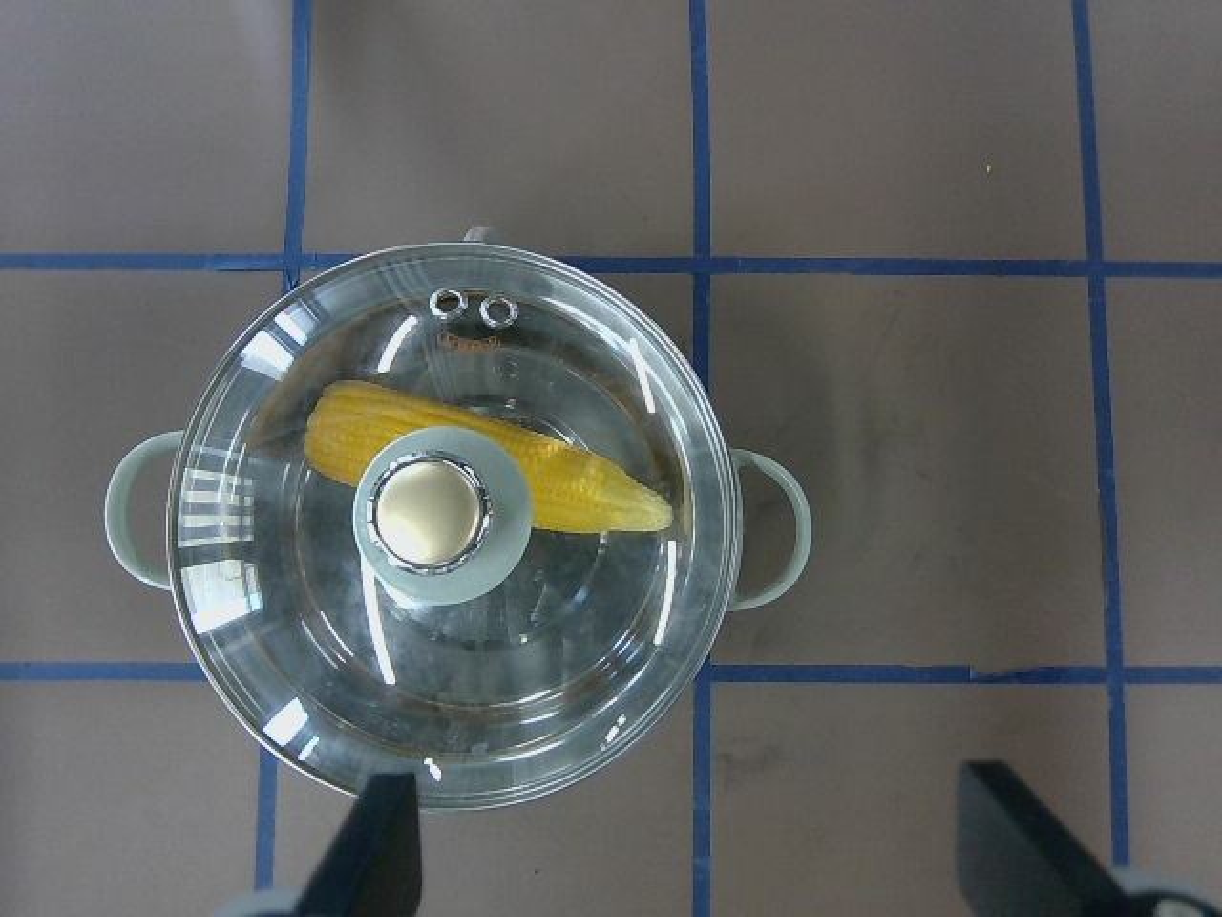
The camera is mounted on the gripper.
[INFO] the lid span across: 9.5 in.
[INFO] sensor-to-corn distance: 16.7 in.
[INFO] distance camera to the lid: 12.5 in.
